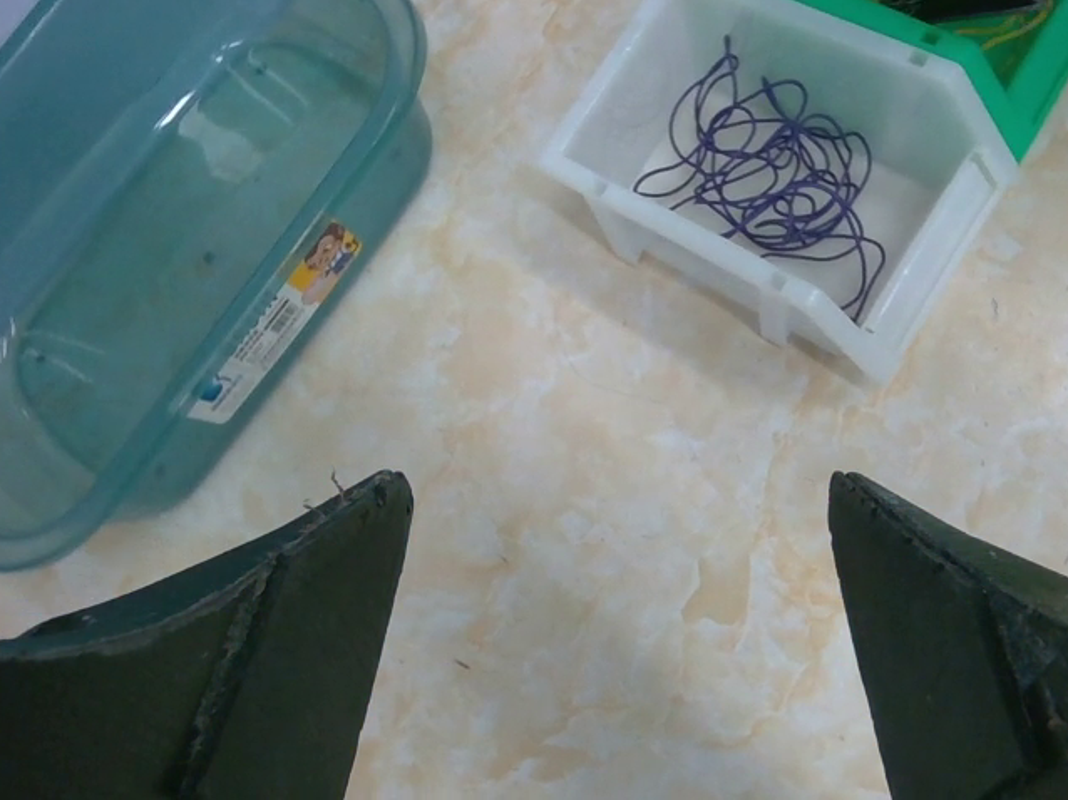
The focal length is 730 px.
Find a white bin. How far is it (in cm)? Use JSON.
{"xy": [898, 96], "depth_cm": 29.9}
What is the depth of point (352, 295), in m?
0.425
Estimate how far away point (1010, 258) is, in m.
0.348
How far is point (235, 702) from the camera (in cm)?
8.3
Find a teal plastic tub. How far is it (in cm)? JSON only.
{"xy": [158, 184], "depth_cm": 47.4}
